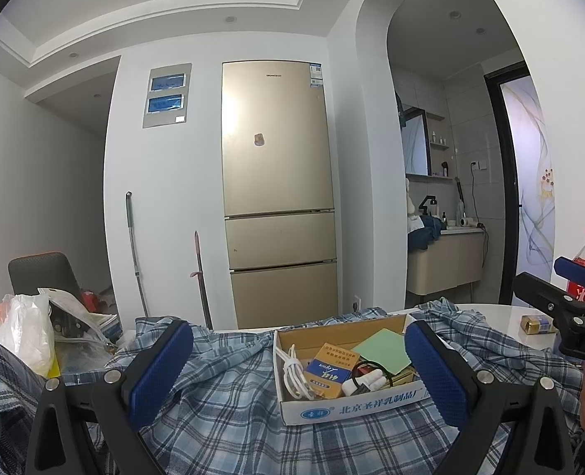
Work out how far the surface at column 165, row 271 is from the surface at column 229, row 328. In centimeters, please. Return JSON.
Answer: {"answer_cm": 59}
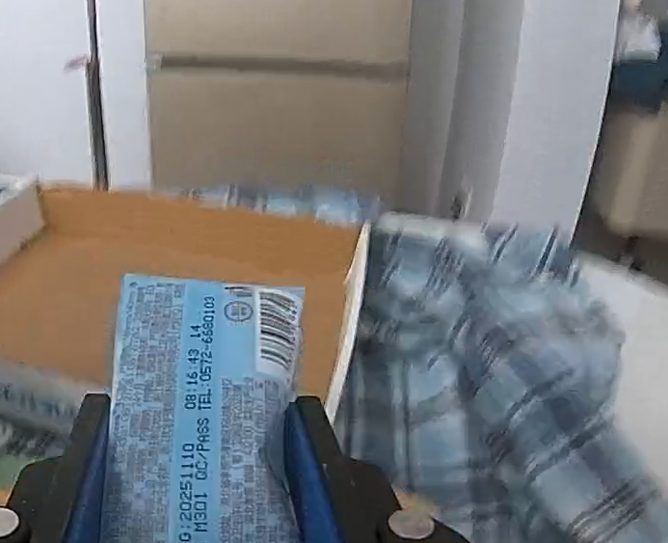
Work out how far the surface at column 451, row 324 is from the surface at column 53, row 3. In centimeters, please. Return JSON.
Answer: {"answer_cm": 160}
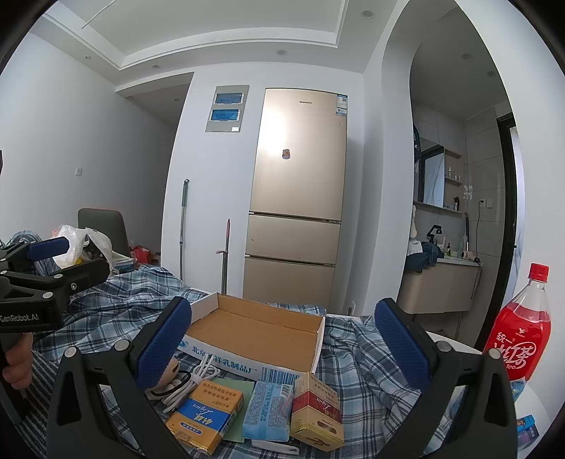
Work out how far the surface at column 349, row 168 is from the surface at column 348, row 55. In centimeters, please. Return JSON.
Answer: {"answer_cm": 107}
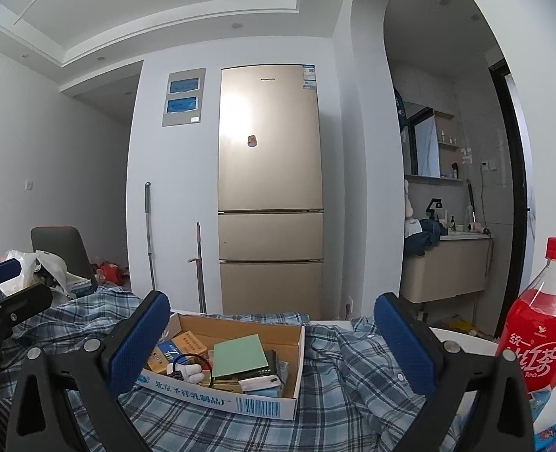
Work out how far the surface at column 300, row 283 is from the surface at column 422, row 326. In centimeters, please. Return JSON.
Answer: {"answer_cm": 115}
